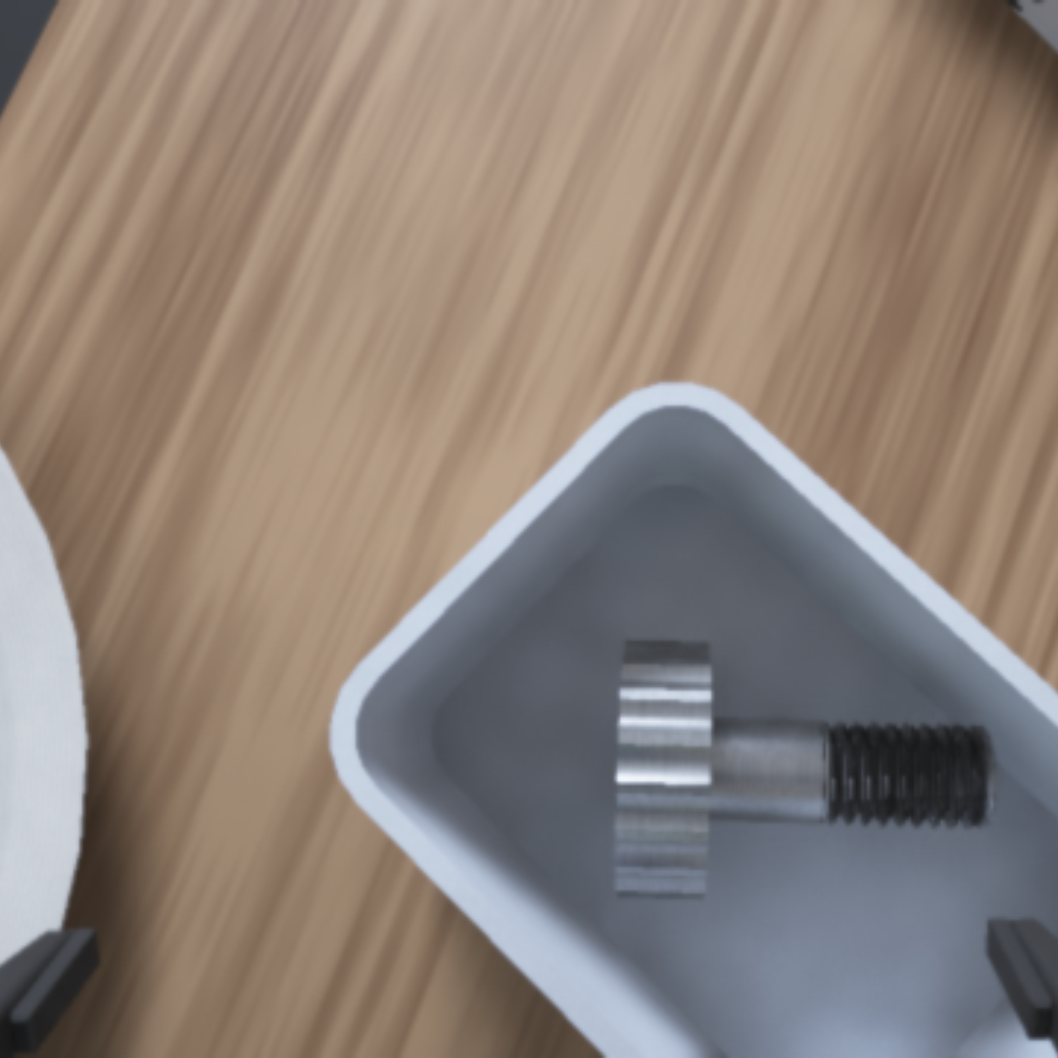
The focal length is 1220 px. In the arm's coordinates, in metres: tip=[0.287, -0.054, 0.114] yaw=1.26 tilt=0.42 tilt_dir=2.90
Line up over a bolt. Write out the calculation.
Bolt: at (765, 771)
Spot straight below the gripper: (598, 854)
Gap right in the picture ≈ 0.032 m
Gap up in the picture ≈ 0.018 m
Picture right, in the arm's axes = (cos(yaw), sin(yaw)) = (cos(1.26), sin(1.26)) = (0.306, 0.952)
Picture up, in the arm's axes = (-sin(yaw), cos(yaw)) = (-0.952, 0.306)
Move = gap right × picture right + gap up × picture up = 0.032 × (0.306, 0.952) + 0.018 × (-0.952, 0.306) = (-0.007, 0.036) m
Target = tip + move = (0.287, -0.054) + (-0.007, 0.036) = (0.280, -0.018) m
Distance to move = √((-0.007)² + 0.036²) = 0.037 m
Lined up to begin with (within 0.02 m)? 0.037 ≥ 0.02, so no
